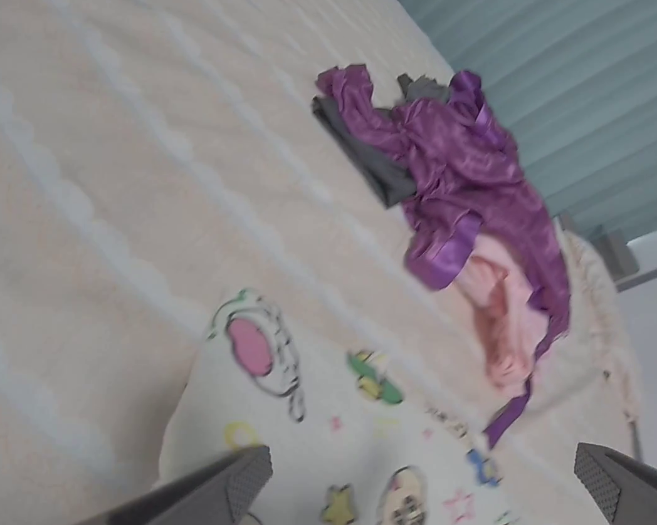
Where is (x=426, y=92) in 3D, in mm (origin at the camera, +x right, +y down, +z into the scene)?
(133, -258, 446)

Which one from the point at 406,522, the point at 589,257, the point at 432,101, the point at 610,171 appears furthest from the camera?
the point at 610,171

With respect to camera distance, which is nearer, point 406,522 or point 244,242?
point 406,522

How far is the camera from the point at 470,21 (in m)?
1.063

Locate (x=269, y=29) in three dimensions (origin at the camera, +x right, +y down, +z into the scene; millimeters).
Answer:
(-79, -261, 337)

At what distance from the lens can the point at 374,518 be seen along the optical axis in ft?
0.411

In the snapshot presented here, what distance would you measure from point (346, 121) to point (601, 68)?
4.458 ft

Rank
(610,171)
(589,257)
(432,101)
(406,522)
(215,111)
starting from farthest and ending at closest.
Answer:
(610,171) → (589,257) → (432,101) → (215,111) → (406,522)

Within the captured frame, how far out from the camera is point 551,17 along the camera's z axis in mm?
905

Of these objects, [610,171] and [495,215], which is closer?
[495,215]

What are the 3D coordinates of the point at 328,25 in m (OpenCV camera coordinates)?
(-0.019, -0.358, 0.448)

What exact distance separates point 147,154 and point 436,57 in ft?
3.255

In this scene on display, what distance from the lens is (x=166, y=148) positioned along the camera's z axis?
0.655 feet

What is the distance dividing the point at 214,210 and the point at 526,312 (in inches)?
12.19

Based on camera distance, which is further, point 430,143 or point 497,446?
point 430,143

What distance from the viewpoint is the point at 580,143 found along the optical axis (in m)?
1.137

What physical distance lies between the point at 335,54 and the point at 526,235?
1.134 ft

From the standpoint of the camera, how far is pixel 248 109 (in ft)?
0.858

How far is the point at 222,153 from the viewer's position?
8.92 inches

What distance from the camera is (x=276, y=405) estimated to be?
0.132 m

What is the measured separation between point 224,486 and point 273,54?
0.367 meters

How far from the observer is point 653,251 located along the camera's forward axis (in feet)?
3.626

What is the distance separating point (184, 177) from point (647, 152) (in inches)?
68.67
